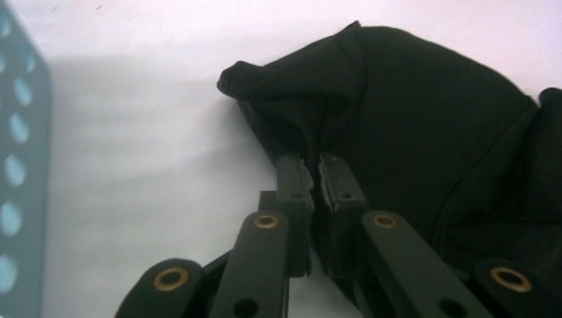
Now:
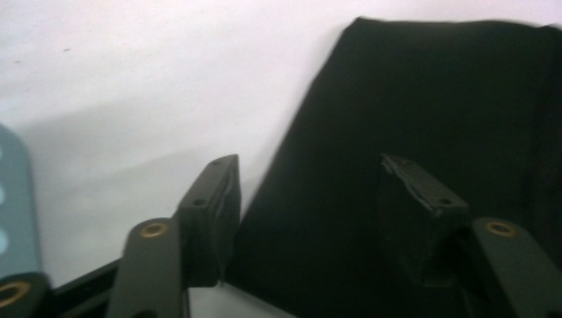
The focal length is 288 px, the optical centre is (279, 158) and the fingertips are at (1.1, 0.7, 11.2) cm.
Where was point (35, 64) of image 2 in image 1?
[69, 13]
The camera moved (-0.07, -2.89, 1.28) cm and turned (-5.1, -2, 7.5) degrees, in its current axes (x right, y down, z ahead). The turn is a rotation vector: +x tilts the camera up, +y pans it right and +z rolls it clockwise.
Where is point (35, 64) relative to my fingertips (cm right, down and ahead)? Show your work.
Match in image 1: (69, 13)
Lens distortion: small
Without the rotation = (69, 13) rotated by (5.1, 2, -7.5) degrees = (56, 13)
Shift in y = 13 − 64 = -51 px
Pixels from centre = 13 − 158 = -145 px
Depth = (focal length × move down − pixels from centre × move ahead) / shift = (288 × (-2.89) − (-145) × 1.28) / (-51) = (-832.32 − (-185.6)) / (-51) = -646.72 / (-51) = 12.7 cm
Right of the camera ≈ -10.9 cm
Down from the camera ≈ -4.2 cm
From the fingertips = (right, down, depth) − fingertips = (-10.9, -4.2, 12.7) − (1.1, 0.7, 11.2) = (-12.0, -4.9, 1.5) cm
Is that point where the fingertips would close? no
